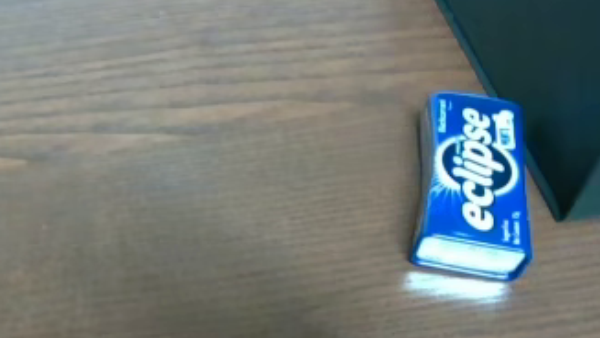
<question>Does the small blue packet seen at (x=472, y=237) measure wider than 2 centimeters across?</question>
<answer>Yep.</answer>
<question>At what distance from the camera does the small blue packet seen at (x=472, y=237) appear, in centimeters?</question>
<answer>The estimated depth of the small blue packet seen at (x=472, y=237) from the camera is 21.0 centimeters.</answer>
